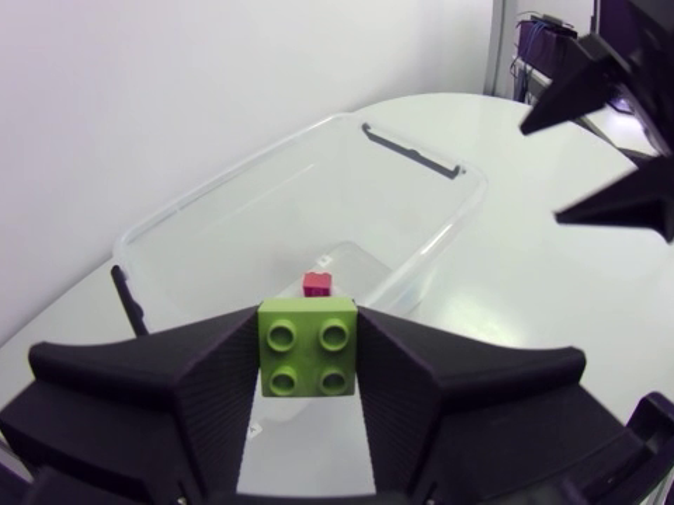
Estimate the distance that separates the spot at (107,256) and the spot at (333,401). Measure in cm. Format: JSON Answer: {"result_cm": 43.9}
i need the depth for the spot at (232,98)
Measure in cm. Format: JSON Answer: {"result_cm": 47.8}
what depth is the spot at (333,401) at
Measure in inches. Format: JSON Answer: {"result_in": 12.0}
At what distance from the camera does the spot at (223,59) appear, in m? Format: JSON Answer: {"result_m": 0.421}
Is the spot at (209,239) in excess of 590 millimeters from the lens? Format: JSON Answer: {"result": false}
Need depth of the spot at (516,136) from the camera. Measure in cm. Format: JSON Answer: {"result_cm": 62.1}
